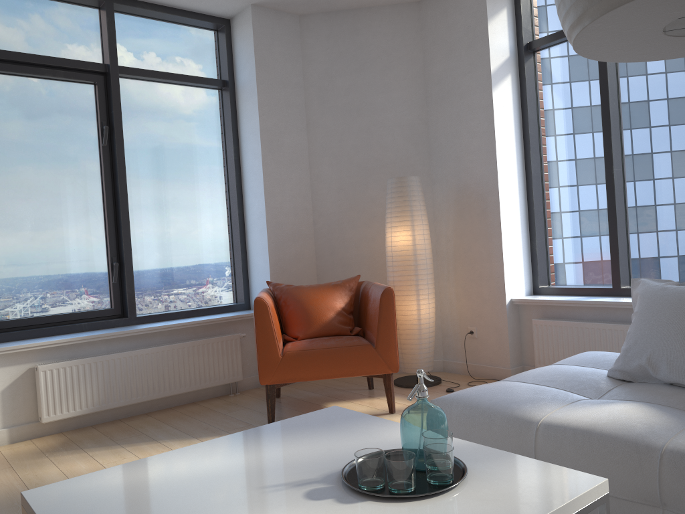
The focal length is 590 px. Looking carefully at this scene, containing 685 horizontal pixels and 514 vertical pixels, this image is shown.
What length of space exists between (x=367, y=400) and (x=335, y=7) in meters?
3.09

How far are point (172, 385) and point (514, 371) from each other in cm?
245

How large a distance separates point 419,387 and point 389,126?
3540 mm

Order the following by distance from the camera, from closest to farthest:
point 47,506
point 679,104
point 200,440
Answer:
point 47,506 → point 200,440 → point 679,104

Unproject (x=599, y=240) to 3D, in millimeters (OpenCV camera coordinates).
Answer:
(1823, -116, 4215)

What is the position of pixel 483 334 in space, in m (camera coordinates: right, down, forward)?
(1.07, 0.58, 4.48)

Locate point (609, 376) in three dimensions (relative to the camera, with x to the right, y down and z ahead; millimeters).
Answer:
(1128, 505, 2511)

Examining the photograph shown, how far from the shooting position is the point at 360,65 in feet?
15.9

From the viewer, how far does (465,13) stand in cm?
443

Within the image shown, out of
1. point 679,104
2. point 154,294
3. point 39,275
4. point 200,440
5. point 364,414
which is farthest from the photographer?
point 154,294

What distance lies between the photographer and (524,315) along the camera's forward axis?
4.37 metres

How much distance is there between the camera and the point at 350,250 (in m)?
4.89

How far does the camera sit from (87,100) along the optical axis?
4.29 metres

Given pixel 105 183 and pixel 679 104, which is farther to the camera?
pixel 105 183

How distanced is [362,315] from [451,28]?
7.56 feet

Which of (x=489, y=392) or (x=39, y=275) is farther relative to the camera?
(x=39, y=275)

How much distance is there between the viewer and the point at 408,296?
432cm

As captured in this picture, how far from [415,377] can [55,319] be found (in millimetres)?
2631

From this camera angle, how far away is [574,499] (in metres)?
1.35

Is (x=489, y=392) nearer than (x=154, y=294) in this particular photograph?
Yes

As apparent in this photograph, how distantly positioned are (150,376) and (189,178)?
1603 mm

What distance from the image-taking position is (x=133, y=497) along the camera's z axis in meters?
1.53

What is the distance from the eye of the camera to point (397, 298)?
4366 mm
